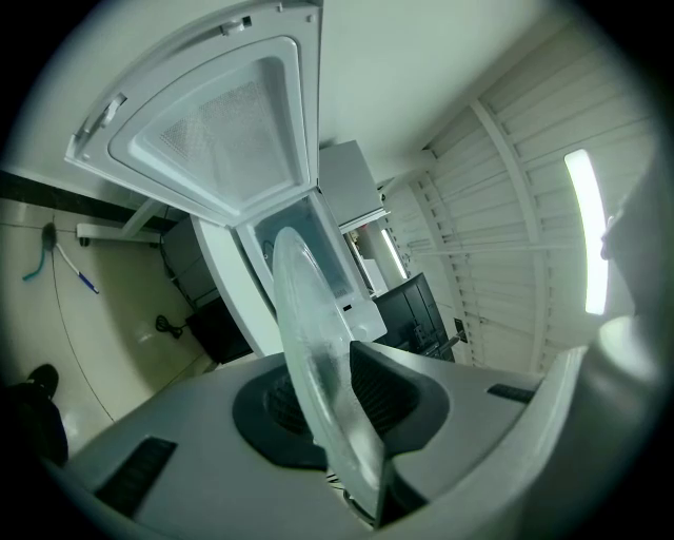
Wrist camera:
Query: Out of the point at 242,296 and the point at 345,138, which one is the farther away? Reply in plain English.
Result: The more distant is the point at 345,138.
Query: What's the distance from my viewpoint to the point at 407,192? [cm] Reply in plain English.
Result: Around 252.0 cm.
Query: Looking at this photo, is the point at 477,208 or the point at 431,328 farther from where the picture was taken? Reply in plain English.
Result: The point at 477,208, I'd say.
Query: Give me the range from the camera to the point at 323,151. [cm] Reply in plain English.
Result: 87.4 cm or so.
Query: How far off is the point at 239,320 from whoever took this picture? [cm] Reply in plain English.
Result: Looks like 26.7 cm.
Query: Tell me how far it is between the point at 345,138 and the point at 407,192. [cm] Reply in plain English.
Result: Approximately 198.3 cm.
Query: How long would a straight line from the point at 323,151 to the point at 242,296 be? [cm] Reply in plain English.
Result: 99.3 cm
